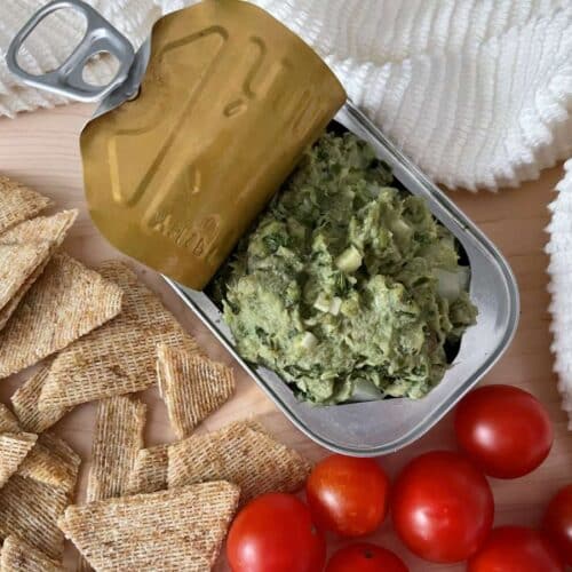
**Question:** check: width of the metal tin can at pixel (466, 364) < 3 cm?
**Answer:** no

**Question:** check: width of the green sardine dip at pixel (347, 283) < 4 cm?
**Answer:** no

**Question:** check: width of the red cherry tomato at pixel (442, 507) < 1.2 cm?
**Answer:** no

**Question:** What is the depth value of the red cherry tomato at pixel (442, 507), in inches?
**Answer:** 11.6

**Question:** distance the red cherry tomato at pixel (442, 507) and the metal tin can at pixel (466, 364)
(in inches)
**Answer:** 1.3

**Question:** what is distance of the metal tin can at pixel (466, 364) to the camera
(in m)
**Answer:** 0.294

